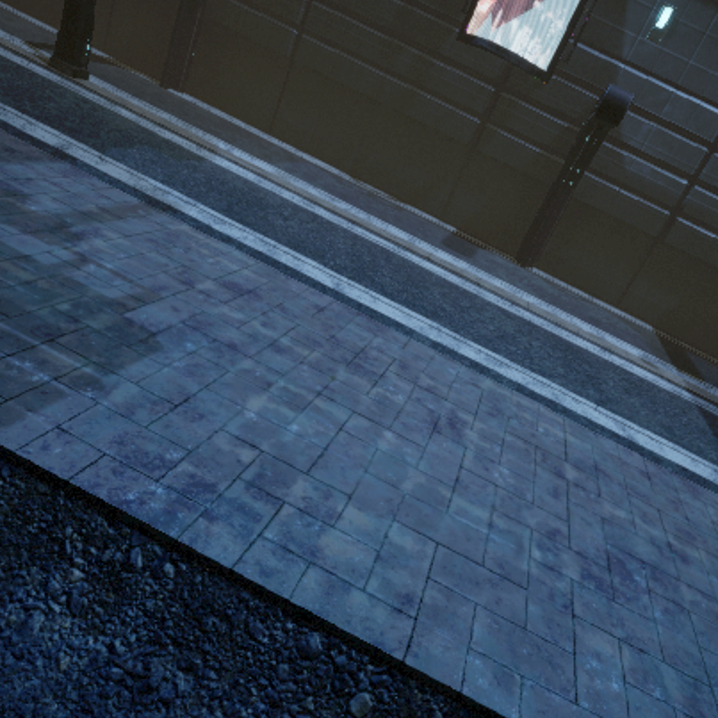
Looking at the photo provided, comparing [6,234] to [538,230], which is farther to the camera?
[538,230]

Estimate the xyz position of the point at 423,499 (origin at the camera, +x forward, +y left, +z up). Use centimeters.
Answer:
(522, -61, -127)

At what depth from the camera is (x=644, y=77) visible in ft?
45.9

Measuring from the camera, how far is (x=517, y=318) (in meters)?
11.4

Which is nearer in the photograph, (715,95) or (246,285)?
(246,285)

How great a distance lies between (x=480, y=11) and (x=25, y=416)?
50.4 ft

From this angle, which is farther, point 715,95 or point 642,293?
point 642,293

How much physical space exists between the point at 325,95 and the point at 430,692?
1683 cm

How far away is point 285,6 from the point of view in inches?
647

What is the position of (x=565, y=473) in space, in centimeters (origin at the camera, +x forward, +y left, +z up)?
(658, -248, -135)

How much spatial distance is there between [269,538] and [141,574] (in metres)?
0.82

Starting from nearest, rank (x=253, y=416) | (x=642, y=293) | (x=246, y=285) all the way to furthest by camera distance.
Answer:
(x=253, y=416)
(x=246, y=285)
(x=642, y=293)

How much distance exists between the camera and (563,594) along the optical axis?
188 inches

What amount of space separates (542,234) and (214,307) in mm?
11376

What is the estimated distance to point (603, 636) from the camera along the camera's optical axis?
4505mm

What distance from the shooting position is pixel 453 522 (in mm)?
5084

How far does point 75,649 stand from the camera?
3887 mm

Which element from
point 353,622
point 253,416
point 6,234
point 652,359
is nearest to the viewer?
point 353,622

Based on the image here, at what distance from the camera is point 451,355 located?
8360mm

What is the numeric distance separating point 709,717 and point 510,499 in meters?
2.32

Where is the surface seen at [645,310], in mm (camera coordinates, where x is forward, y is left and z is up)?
(16121, -8667, 1461)

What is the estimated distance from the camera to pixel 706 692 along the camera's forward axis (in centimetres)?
437

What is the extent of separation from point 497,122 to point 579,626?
14.4 metres
